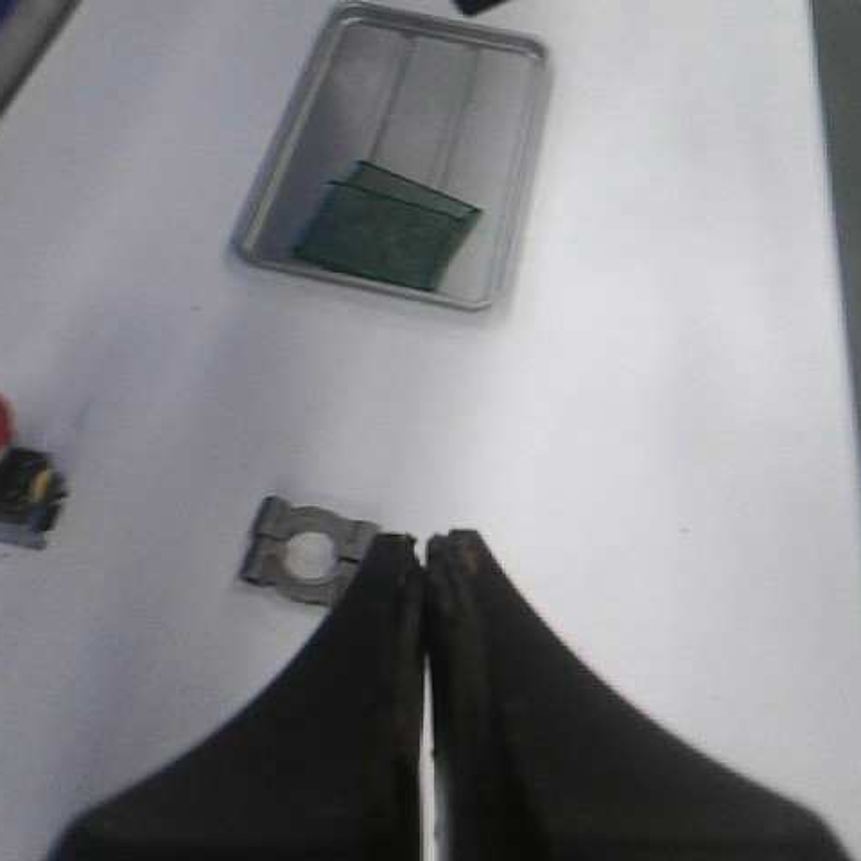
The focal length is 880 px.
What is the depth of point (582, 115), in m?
0.554
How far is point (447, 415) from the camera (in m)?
0.425
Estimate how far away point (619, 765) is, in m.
0.066
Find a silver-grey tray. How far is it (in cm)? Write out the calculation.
Location: (438, 99)
Edge pixels: (281, 127), (528, 180)
Size in pixels = √((528 − 281)² + (180 − 127)²) = 253 px
Actual size ≈ 14.9 cm
Distance = focal length × actual size ÷ size in pixels = 880 × 14.9 ÷ 253 = 51.8 cm
